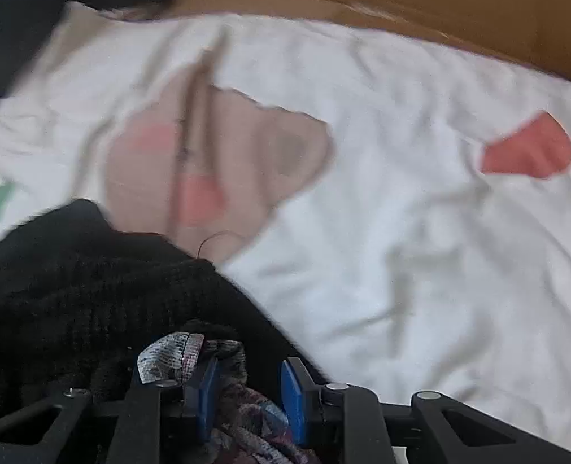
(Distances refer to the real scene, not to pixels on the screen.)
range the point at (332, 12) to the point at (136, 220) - 0.308 metres
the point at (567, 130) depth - 0.239 metres
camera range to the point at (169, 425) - 0.082 metres
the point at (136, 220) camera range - 0.266 metres
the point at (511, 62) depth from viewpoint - 0.304 metres
